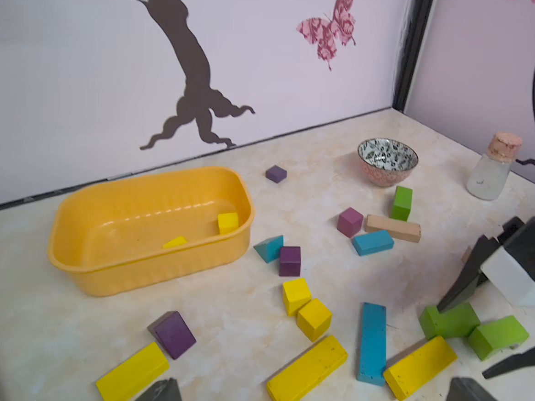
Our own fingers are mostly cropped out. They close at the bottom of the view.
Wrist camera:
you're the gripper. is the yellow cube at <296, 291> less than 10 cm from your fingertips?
No

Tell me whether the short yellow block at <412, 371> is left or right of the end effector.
Right

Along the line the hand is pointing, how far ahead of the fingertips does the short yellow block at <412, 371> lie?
16.4 cm

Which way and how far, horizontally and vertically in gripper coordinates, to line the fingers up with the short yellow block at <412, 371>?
10.9 cm right, 19.3 cm down

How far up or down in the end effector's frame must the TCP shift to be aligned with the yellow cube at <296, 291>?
15.6 cm down

